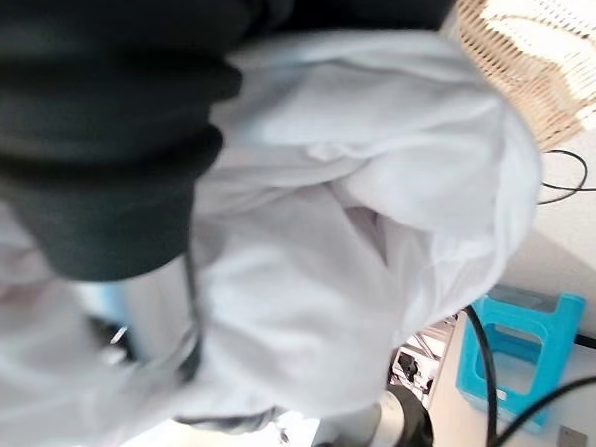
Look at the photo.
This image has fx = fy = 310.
Operator: When you look at this picture and think about how far things are from the camera, which would you say is nearer, the surface at (299, 36) or the surface at (125, 424)?
Robot: It looks like the surface at (299, 36) is nearer.
Operator: What's the distance to the surface at (428, 47) from the camera position?
Robot: About 8.6 cm.
Operator: Which has the larger distance to the camera, the surface at (42, 364) or the surface at (252, 7)?
Robot: The surface at (42, 364).
Operator: Can you tell how far the surface at (478, 154) is from the camera?
Robot: Roughly 10.4 cm.
Operator: What's the distance from my viewpoint to the surface at (189, 267)?
Robot: Estimated at 10.1 cm.
Operator: What's the distance between the surface at (299, 36) and the surface at (189, 267)?
Robot: Somewhere around 7.5 cm.
